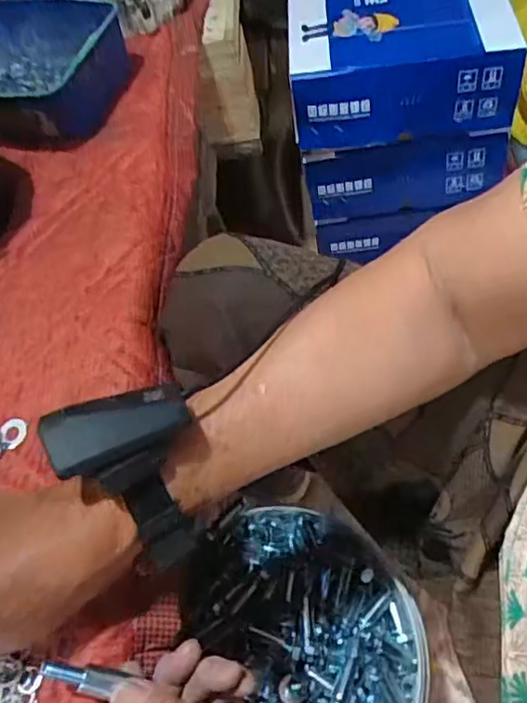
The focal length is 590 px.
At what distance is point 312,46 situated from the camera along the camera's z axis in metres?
0.763

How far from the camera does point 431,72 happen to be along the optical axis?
28.01 inches

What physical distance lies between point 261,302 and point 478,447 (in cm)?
17.9

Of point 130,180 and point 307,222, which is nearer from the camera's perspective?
point 130,180

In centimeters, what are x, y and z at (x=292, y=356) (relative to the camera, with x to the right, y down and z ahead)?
(1.7, 0.3, 34.0)

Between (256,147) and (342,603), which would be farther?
(256,147)

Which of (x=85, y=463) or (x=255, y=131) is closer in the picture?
(x=85, y=463)

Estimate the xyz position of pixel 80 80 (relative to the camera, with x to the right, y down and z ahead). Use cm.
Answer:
(-16.5, -24.5, 53.4)

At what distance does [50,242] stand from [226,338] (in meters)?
0.205

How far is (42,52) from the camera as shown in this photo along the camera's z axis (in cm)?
64.4

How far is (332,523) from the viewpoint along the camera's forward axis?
1.991ft

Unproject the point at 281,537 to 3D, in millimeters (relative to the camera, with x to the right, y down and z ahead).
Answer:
(18, 180, 585)

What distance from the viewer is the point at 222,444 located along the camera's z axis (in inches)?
12.96

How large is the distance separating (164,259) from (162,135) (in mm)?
152

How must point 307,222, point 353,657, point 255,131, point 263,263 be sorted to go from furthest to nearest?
point 307,222, point 255,131, point 353,657, point 263,263

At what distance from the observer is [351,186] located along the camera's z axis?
86.8 cm

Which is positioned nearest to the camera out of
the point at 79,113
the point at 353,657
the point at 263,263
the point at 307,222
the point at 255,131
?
the point at 263,263

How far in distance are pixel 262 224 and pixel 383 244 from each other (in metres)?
0.233

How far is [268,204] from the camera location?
107.2cm

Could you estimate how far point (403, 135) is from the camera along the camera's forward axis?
0.792 m

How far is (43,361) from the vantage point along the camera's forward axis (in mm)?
448

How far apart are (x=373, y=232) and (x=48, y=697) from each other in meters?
0.785

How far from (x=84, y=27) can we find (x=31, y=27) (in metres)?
0.075
